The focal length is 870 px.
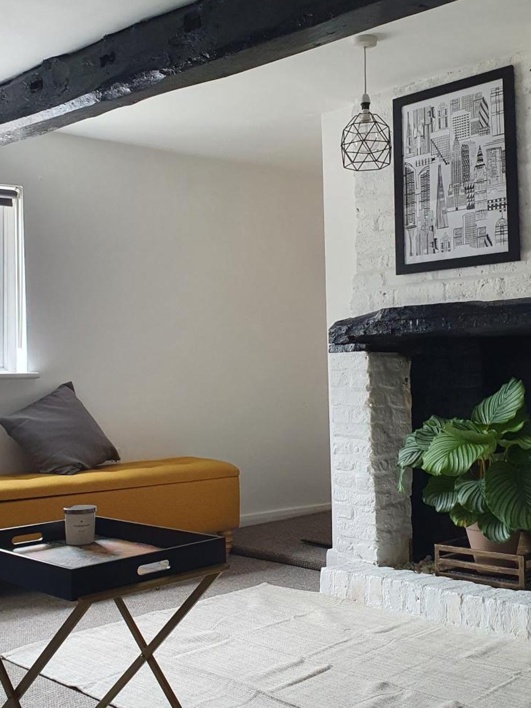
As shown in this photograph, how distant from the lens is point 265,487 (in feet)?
20.3

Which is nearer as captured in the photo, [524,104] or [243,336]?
[524,104]

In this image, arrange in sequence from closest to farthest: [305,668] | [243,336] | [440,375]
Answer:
1. [305,668]
2. [440,375]
3. [243,336]

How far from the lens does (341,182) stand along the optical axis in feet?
15.6

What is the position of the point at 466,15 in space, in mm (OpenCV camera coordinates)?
(817, -1375, 3508)

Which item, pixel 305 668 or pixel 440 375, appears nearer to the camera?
pixel 305 668

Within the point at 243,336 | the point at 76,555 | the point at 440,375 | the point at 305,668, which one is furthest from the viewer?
the point at 243,336

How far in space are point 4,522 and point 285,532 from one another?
80.1 inches

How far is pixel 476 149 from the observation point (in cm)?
404

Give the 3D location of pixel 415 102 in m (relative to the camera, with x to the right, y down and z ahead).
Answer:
(0.74, -1.25, 4.29)

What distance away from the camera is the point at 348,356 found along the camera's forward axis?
4.40m

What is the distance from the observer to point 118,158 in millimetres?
5525

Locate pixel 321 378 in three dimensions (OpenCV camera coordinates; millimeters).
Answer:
(426, 182, 6596)

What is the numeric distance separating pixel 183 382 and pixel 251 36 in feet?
10.1

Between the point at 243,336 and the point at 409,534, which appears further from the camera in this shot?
the point at 243,336

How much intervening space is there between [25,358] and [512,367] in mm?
2721

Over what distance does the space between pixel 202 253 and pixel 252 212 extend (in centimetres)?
54

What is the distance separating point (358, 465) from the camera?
14.2 ft

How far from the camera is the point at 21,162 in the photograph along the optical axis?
5100 millimetres

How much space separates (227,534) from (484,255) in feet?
7.66

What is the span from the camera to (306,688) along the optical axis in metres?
2.94

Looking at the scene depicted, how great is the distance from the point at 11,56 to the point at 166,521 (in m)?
2.52

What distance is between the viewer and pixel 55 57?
12.5 feet
